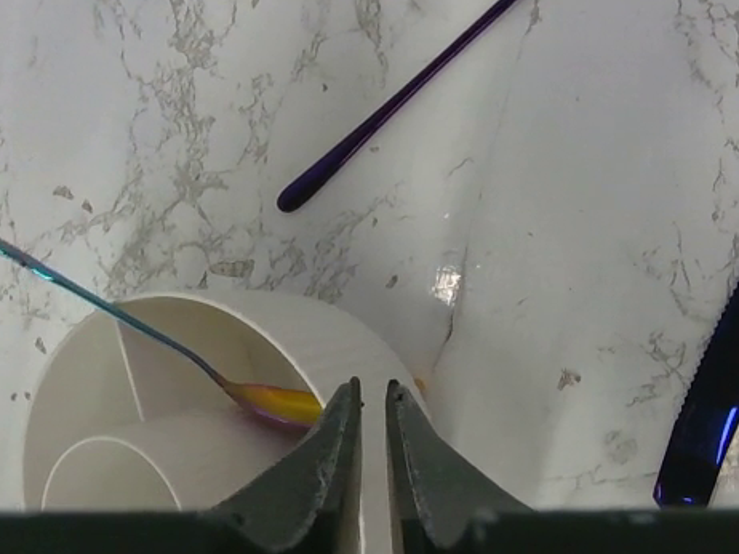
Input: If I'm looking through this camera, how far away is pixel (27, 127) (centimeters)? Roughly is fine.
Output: 38 centimeters
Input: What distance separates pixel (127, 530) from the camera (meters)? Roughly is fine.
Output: 0.04 meters
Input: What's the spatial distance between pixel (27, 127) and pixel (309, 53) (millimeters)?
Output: 193 millimeters
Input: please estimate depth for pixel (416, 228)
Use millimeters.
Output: 273 millimeters
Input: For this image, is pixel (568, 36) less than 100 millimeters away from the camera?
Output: no
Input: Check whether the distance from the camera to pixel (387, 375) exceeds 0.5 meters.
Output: no
